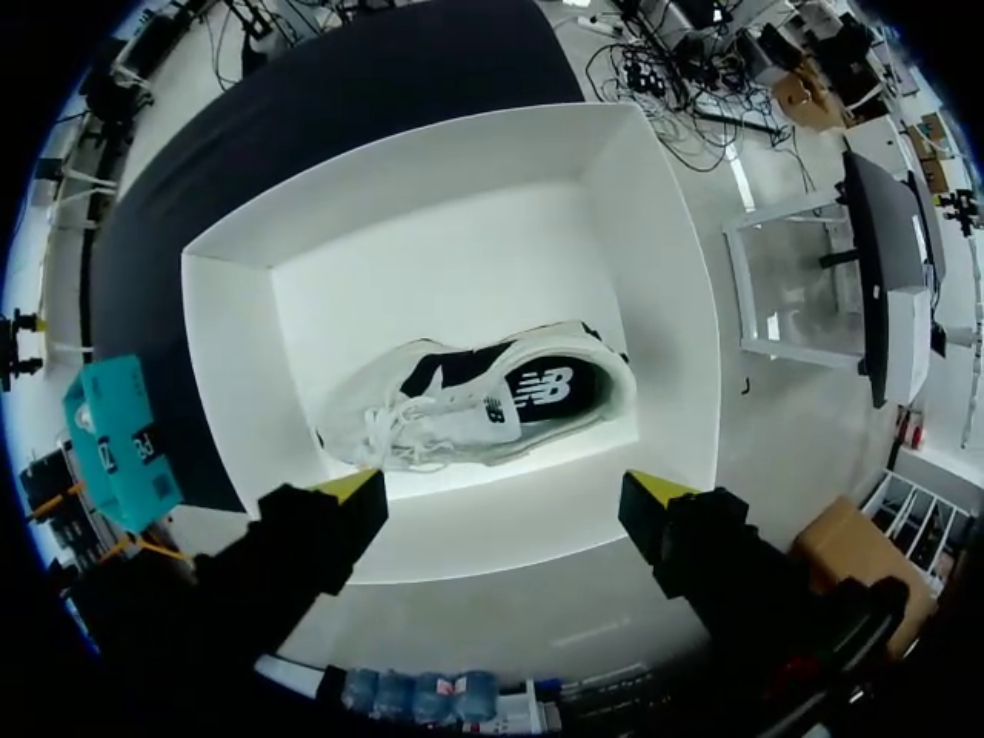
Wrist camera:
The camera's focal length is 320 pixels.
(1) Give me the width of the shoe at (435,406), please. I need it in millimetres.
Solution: That'd be about 90 millimetres.
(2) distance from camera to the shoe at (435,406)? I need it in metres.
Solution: 0.236 metres, roughly.
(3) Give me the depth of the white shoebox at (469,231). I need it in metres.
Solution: I'd estimate 0.301 metres.
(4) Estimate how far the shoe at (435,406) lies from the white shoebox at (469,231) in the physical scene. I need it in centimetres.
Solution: roughly 17.4 centimetres
